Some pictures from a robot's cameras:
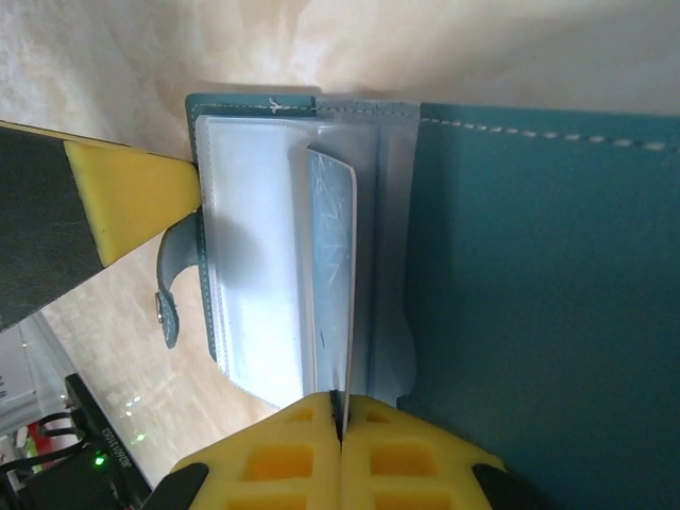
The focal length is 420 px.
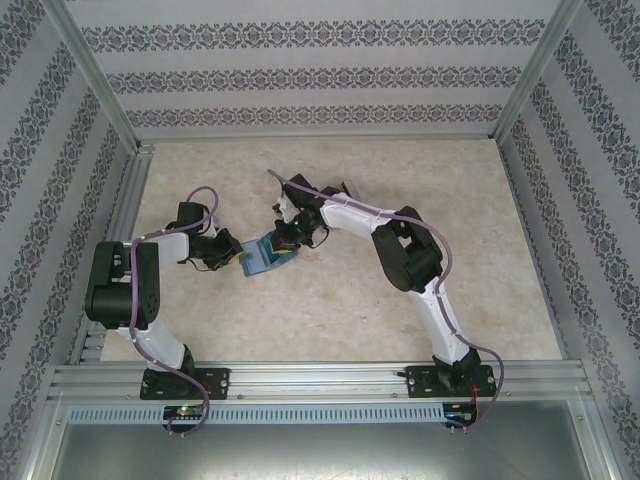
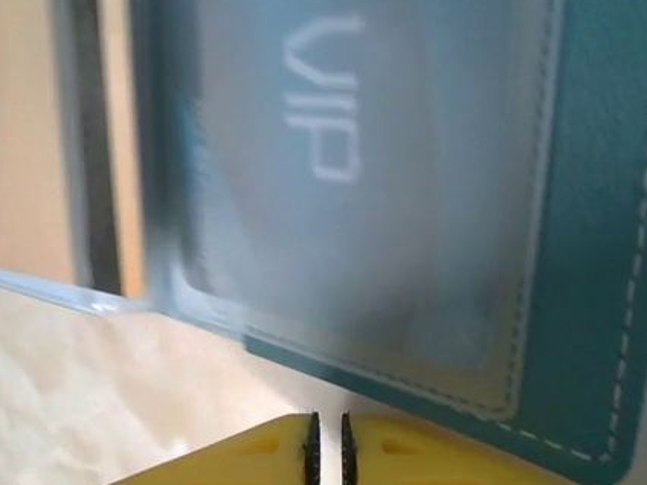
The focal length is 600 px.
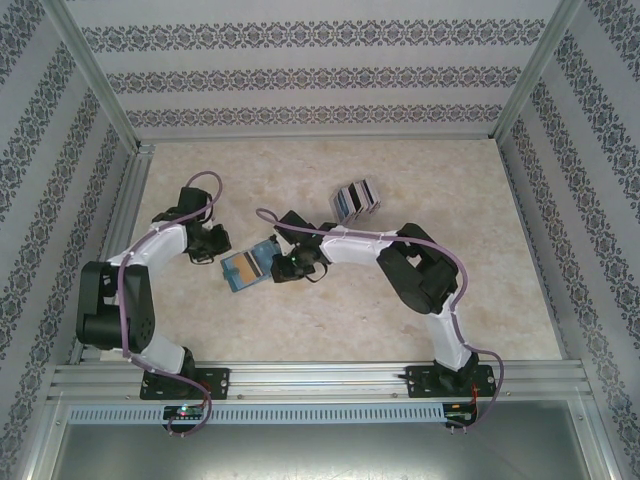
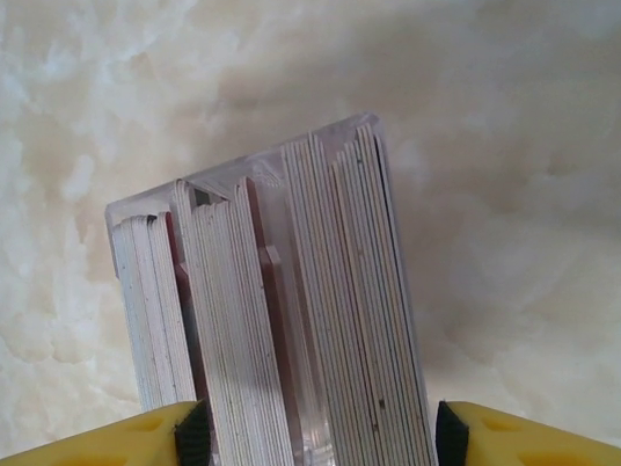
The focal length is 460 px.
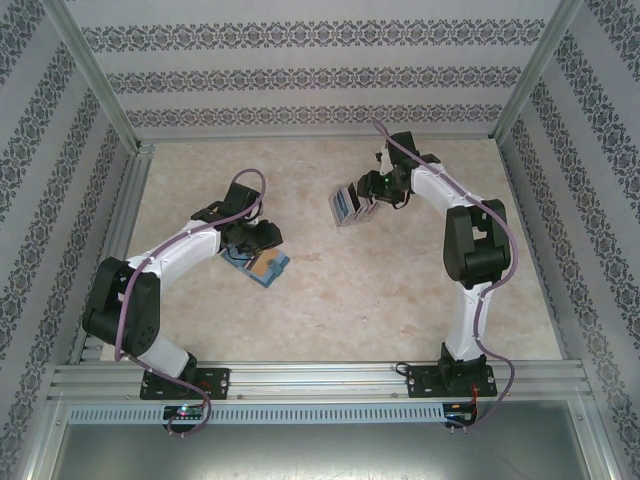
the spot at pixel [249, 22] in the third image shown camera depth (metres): 0.08
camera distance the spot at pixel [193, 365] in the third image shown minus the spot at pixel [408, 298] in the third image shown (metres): 0.04
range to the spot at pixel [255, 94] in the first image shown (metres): 0.12
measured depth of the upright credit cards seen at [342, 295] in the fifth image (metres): 0.09
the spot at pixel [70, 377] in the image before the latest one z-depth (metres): 0.23
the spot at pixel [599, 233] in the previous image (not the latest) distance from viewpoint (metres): 0.13
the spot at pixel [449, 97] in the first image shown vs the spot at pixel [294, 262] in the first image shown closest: spot at pixel [449, 97] in the first image shown
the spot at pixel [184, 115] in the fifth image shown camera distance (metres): 0.19
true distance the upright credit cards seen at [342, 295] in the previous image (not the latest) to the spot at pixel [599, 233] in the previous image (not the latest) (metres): 0.09
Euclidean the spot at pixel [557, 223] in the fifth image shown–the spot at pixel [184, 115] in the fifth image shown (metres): 0.15
